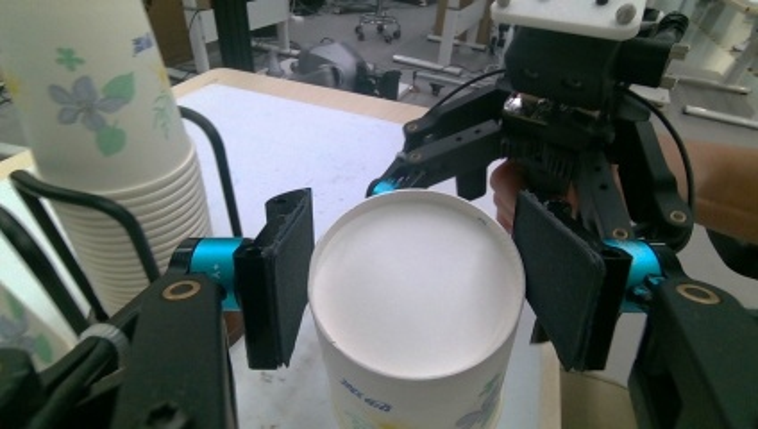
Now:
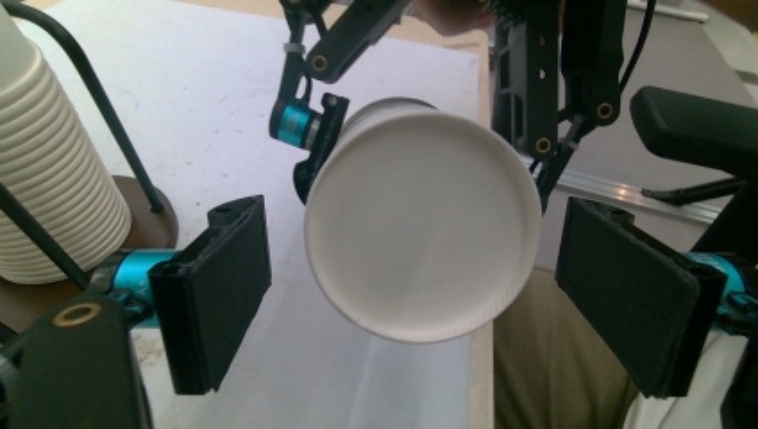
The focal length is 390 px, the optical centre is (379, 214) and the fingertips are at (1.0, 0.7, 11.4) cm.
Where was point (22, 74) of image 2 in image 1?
[181, 162]
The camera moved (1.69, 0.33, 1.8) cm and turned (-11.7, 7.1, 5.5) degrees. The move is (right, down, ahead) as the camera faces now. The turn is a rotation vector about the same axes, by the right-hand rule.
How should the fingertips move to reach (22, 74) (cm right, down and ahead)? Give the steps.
In image 1: (181, 162)
Lens distortion: small
Without the rotation = (181, 162) rotated by (11.7, -7.1, -5.5) degrees = (95, 95)
Disparity in x = 95 − 22 = 73 px
Pixels from centre = 95 − 379 = -284 px
Depth = (focal length × move right − pixels from centre × move ahead) ÷ disparity = (390 × 1.69 − (-284) × 1.8) ÷ 73 = (659.1 − (-511.2)) ÷ 73 = 1170.3 ÷ 73 = 16.0 cm
Right of the camera ≈ -14.8 cm
Down from the camera ≈ -5.8 cm
From the fingertips = (right, down, depth) − fingertips = (-14.8, -5.8, 16.0) − (1.0, 0.7, 11.4) = (-15.8, -6.5, 4.6) cm
Between the fingers? no
